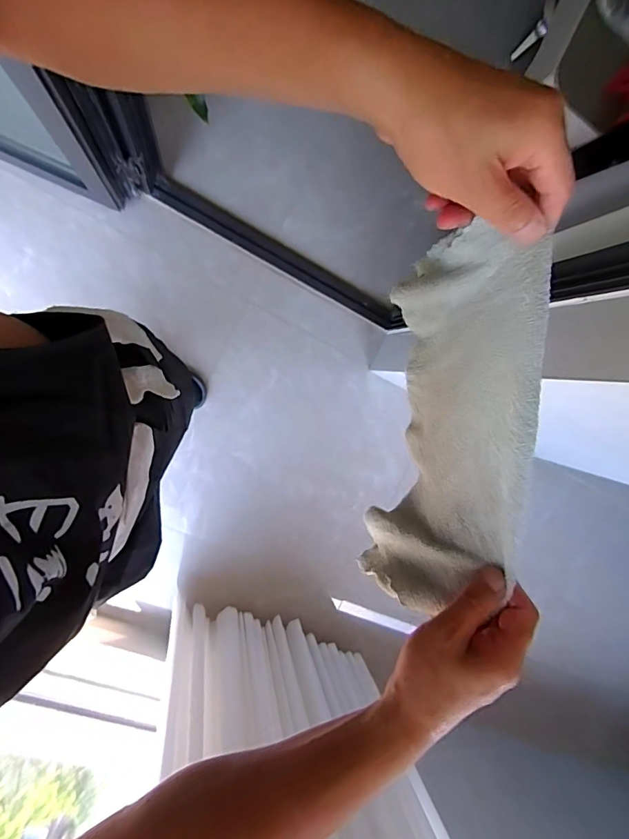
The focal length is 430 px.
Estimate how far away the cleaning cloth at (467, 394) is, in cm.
36.0
